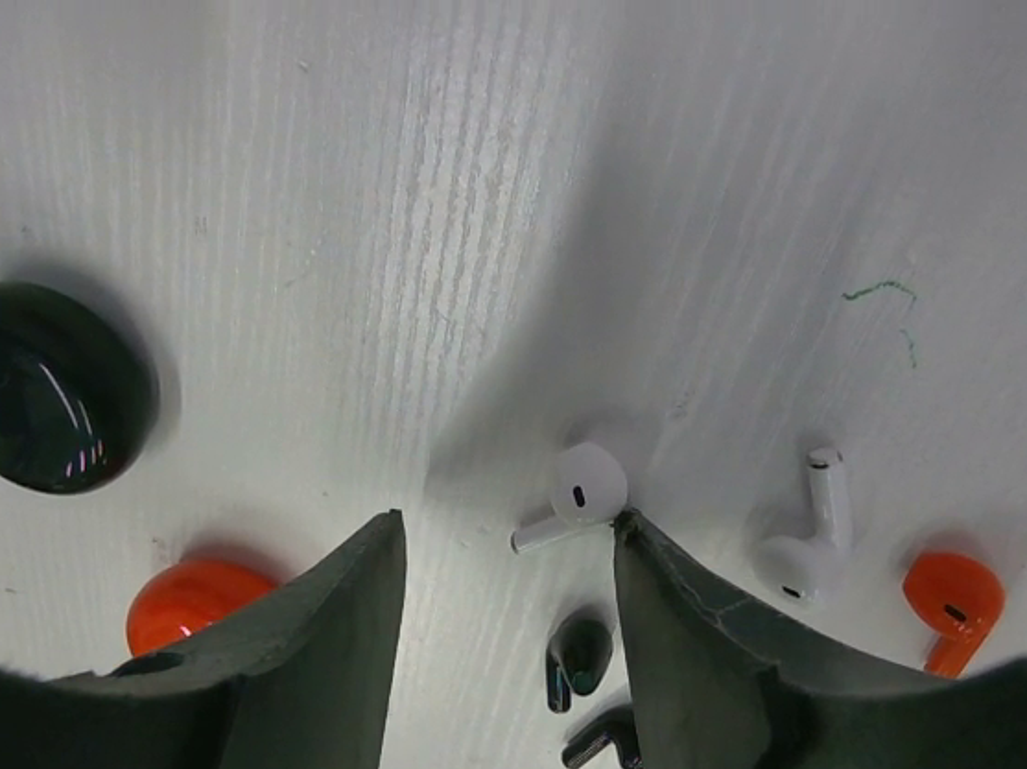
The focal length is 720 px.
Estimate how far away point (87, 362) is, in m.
0.148
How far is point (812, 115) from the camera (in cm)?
10.7
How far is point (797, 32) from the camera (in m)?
0.102
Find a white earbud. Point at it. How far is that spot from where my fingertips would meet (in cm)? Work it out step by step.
Where the fingertips would meet: at (509, 526), depth ≈ 14.9 cm
White earbud: at (795, 567), depth ≈ 13.6 cm
Ahead = object depth - fingertip depth = 13.6 - 14.9 = -1.3 cm
Right of the fingertips ≈ 5.5 cm
Down from the fingertips ≈ 0.6 cm
Straight-line distance = √(ahead² + right² + down²) = √((-1.3)² + 5.5² + 0.6²) = 5.7 cm
